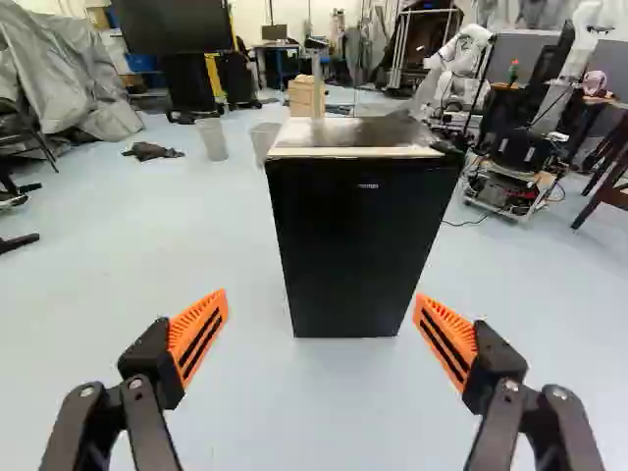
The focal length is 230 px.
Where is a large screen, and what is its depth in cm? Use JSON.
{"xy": [175, 25], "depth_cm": 298.6}
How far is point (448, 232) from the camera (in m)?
1.620
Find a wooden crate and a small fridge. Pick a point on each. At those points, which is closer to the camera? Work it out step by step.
Wooden crate: pixel (301, 96), depth ~ 332.3 cm
Small fridge: pixel (363, 235), depth ~ 67.1 cm
Depths: 67.1 < 332.3
Closer: small fridge
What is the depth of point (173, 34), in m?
3.054
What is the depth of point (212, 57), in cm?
406.2
